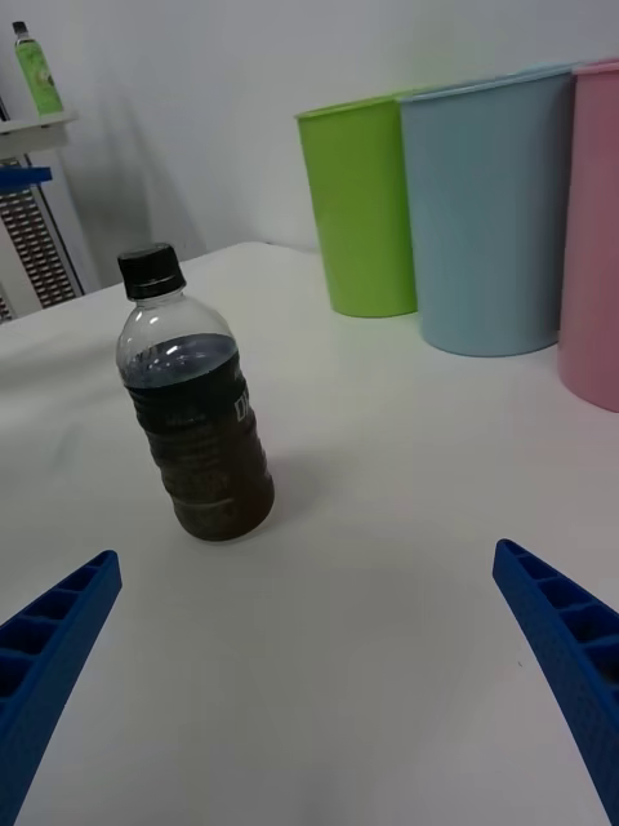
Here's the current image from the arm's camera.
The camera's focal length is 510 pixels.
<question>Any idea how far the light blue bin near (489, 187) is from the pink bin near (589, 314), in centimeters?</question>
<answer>12.5</answer>
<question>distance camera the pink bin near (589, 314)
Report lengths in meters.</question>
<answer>0.361</answer>
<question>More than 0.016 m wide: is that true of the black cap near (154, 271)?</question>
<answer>yep</answer>
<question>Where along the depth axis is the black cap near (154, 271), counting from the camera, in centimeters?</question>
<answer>25.6</answer>
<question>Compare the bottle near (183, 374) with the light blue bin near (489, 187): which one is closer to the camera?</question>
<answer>bottle</answer>
